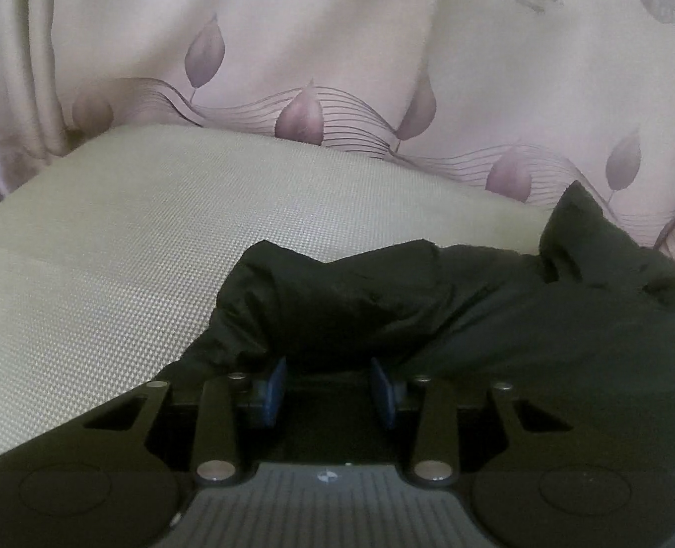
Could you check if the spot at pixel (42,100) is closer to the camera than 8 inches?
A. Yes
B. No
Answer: B
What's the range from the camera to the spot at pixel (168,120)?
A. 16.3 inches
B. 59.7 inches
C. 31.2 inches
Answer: A
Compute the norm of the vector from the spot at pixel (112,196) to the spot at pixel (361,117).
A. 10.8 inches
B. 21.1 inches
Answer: A
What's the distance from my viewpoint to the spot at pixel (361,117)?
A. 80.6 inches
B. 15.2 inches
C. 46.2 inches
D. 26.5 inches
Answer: B
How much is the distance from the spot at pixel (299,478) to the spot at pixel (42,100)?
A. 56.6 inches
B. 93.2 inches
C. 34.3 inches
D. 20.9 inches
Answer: D
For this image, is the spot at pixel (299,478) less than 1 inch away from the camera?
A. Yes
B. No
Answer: B
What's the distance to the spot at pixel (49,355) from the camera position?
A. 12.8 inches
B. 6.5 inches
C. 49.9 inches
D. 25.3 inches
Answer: B
